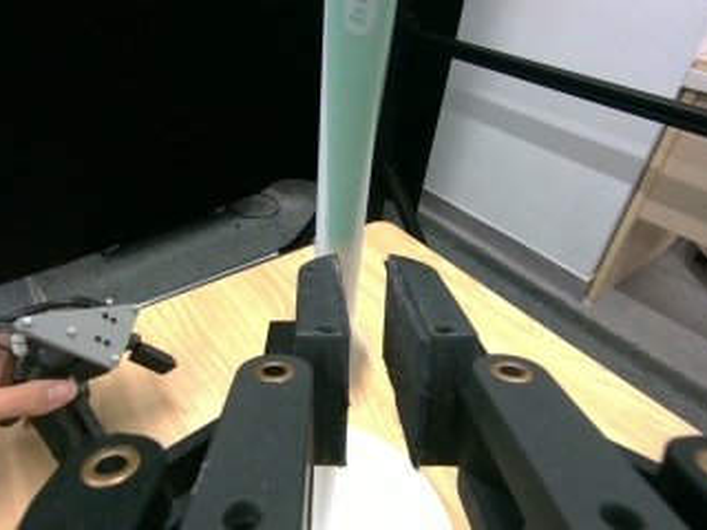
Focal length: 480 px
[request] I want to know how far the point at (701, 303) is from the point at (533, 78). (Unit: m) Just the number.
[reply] 1.06
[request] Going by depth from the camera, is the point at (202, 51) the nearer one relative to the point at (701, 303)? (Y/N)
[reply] Y.
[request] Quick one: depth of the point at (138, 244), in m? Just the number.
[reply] 1.68
